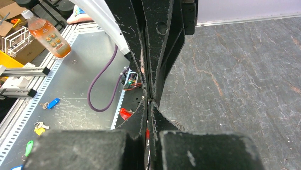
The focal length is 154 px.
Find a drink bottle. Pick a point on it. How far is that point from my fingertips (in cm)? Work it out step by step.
Where the fingertips would meet: at (148, 102), depth ≈ 15.0 cm
Drink bottle: at (48, 34), depth ≈ 57.5 cm
Forward = object depth - fingertip depth = 57.5 - 15.0 = 42.5 cm
Right of the fingertips ≈ -38.3 cm
Down from the fingertips ≈ -21.3 cm
Distance = √(forward² + right² + down²) = √(42.5² + (-38.3)² + (-21.3)²) = 61.0 cm
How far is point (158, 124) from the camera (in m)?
0.086
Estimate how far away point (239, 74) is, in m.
0.426
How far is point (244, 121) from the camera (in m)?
0.360
